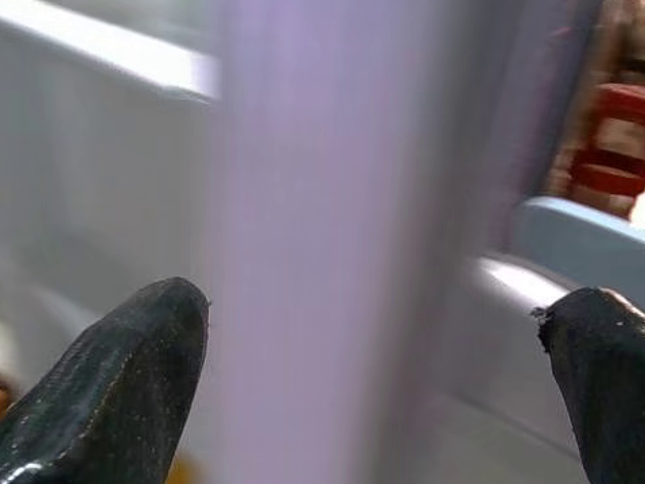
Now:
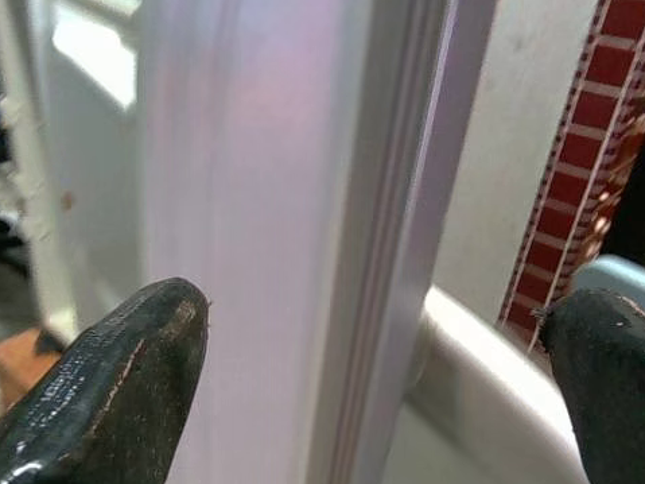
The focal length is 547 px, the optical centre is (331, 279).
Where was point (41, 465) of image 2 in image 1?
on the gripper
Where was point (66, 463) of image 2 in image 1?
on the gripper
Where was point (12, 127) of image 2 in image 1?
out of view
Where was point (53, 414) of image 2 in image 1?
on the gripper
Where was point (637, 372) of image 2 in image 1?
on the gripper
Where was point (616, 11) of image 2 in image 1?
out of view
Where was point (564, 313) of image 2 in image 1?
on the gripper
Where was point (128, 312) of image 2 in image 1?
on the gripper
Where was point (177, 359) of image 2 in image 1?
on the gripper
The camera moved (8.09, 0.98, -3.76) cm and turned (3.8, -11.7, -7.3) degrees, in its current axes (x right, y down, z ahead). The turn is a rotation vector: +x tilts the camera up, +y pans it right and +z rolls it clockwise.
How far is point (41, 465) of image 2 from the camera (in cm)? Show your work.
Same point in image 1: it moves with the camera, so can't triangulate
Depth: about 5.6 cm
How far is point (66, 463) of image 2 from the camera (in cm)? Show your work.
Same point in image 1: it moves with the camera, so can't triangulate
Depth: about 5.7 cm
